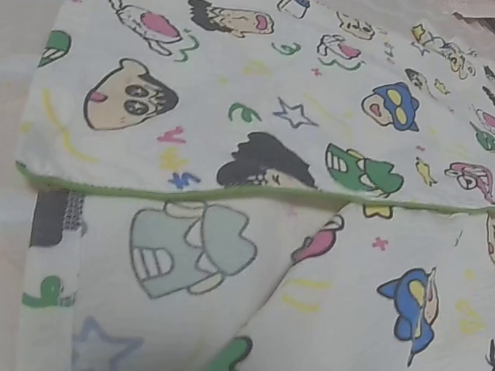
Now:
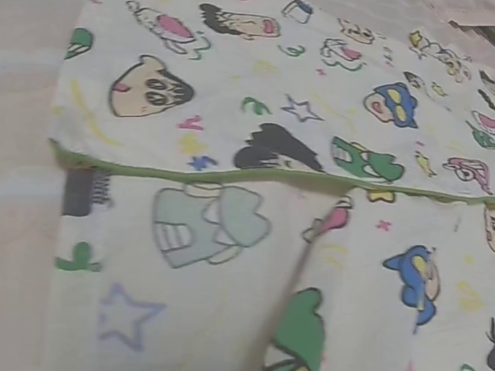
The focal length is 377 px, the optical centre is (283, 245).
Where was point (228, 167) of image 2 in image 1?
[212, 185]
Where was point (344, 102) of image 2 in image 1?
[341, 105]
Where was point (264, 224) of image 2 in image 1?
[250, 248]
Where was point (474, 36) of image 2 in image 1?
[478, 28]
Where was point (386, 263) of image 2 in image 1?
[380, 290]
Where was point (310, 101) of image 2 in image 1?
[304, 104]
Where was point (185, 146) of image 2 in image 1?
[165, 161]
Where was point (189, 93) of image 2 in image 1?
[172, 100]
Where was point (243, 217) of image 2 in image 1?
[227, 240]
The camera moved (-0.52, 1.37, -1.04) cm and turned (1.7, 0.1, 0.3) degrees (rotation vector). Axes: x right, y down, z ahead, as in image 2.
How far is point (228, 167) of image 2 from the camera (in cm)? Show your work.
Same point in image 1: (212, 185)
Lens distortion: small
Corrected for the turn = (212, 185) rotated by (-1.7, -0.1, -0.3) degrees = (211, 197)
Shift in y = 197 - 167 = 30 px
Pixels from centre = 197 - 245 = -48 px
Depth = (focal length * move down - pixels from centre * move ahead) / shift = (377 * 1.37 - (-48) * (-1.04)) / 30 = (516.49 - 49.92) / 30 = 466.57 / 30 = 15.6 cm
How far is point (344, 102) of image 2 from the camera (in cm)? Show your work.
Same point in image 1: (341, 105)
Lens distortion: too large to triangulate
Depth by eye: about 24.9 cm
